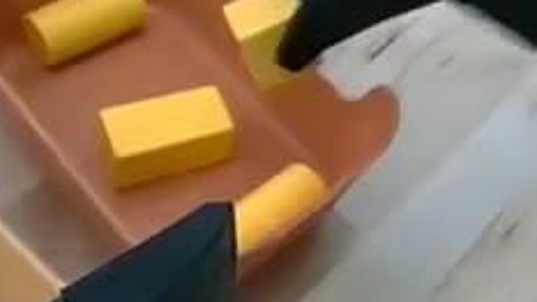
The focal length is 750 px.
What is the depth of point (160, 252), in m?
0.088
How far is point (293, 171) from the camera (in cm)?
37.4
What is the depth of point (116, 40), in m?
0.425
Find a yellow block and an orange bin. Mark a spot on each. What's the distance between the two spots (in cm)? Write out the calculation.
Yellow block: at (167, 132), depth ≈ 36.6 cm
Orange bin: at (321, 130), depth ≈ 39.9 cm
Offset in the image plane ≈ 7.5 cm
Depth offset = 39.9 − 36.6 = 3.3 cm
Total distance = √(offset in the image plane² + depth offset²) = √(7.5² + 3.3²) = 8.2 cm
